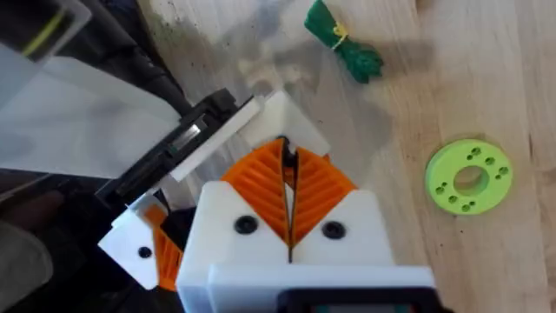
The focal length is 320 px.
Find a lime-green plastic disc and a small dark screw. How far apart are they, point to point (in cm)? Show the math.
Lime-green plastic disc: pixel (470, 200), depth ≈ 36.8 cm
Small dark screw: pixel (246, 225), depth ≈ 13.7 cm
Gap across the image ≈ 23.5 cm
Depth gap = 36.8 − 13.7 = 23.1 cm
Distance = √(gap across the image² + depth gap²) = √(23.5² + 23.1²) = 33.0 cm
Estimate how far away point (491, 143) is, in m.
0.367
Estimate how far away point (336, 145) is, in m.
0.388
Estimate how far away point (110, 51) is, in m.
0.192
